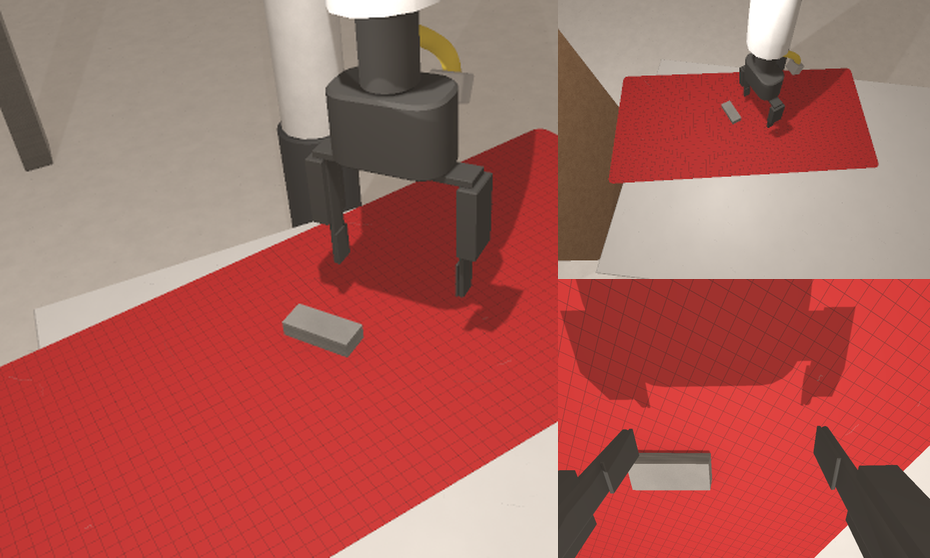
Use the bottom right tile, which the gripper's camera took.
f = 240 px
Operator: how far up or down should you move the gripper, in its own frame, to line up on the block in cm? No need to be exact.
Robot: 5 cm down
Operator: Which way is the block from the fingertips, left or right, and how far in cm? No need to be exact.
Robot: 4 cm left
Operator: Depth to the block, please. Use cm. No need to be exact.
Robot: 18 cm
